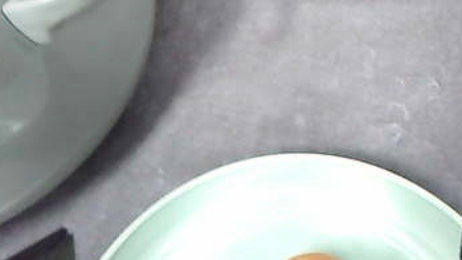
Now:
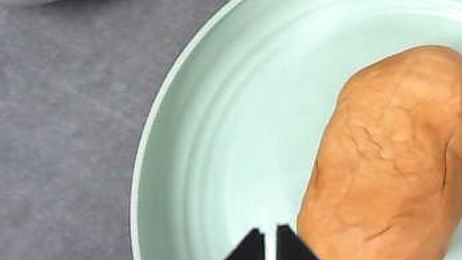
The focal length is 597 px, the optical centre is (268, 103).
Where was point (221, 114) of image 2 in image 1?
out of view
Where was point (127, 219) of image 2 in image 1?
out of view
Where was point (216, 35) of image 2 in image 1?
out of view
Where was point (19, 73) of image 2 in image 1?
out of view
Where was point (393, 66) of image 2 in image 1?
out of view
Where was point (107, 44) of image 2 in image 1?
out of view
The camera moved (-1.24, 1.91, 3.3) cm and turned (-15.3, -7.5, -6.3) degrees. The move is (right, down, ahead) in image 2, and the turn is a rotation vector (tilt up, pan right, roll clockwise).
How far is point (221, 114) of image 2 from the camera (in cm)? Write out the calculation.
Same point in image 1: out of view, so can't triangulate
Estimated depth ~ 26.0 cm
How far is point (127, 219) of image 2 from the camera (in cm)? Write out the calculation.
Same point in image 1: out of view, so can't triangulate
Estimated depth ~ 26.8 cm
